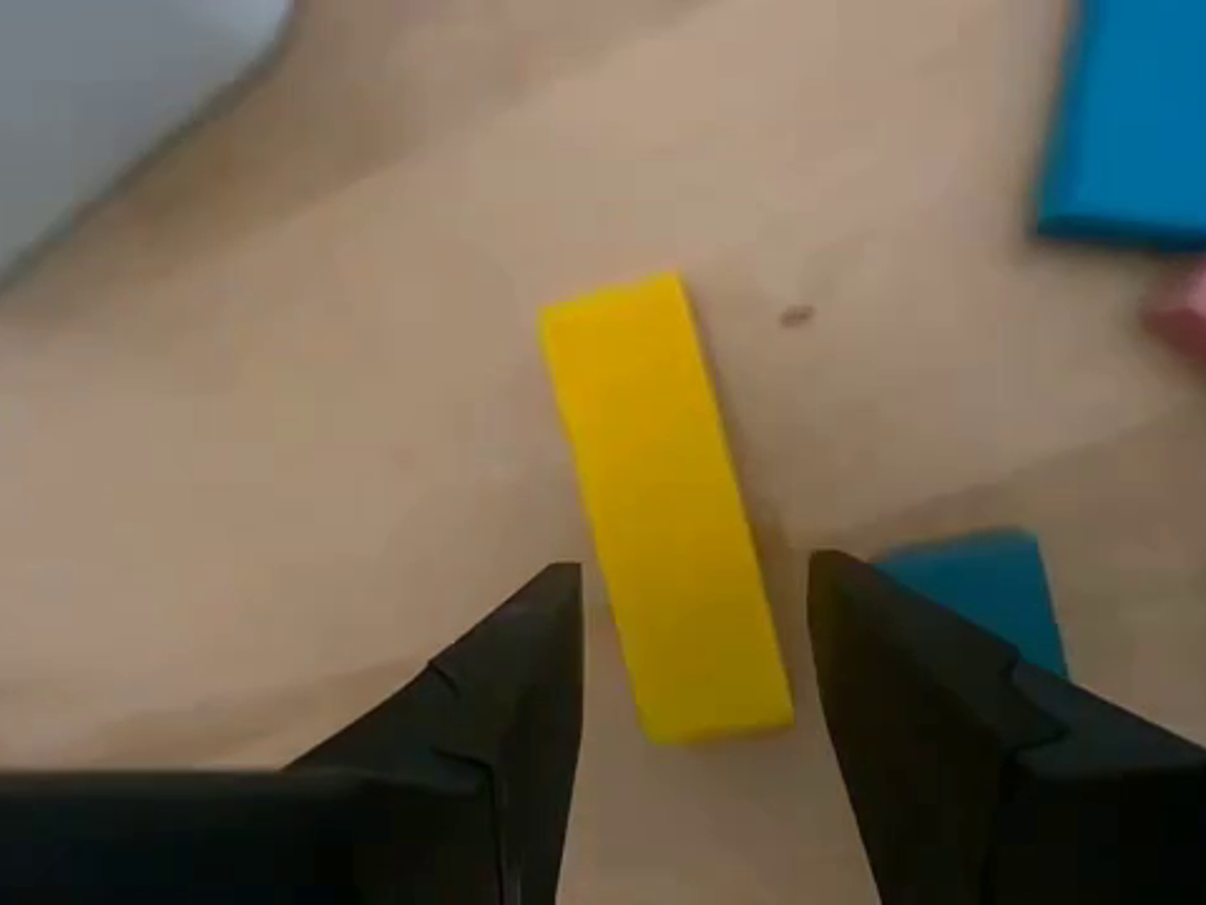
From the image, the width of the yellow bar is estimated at 2.5 cm.
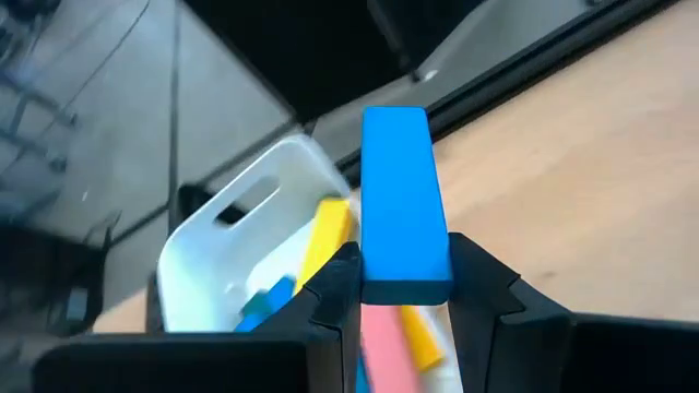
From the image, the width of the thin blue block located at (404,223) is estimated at 2.3 cm.
